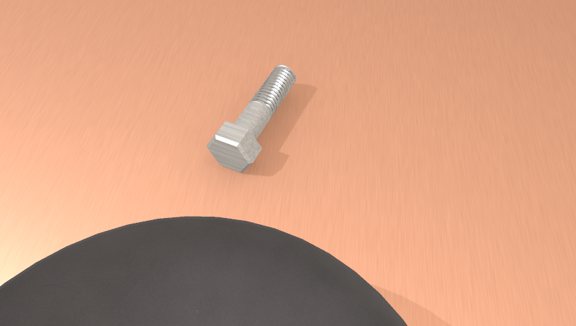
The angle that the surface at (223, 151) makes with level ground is 90 deg.
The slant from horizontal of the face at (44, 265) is 88 deg.
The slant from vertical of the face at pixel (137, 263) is 36 deg.
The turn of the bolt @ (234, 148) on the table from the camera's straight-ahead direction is 25 deg.
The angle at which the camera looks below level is 51 deg.
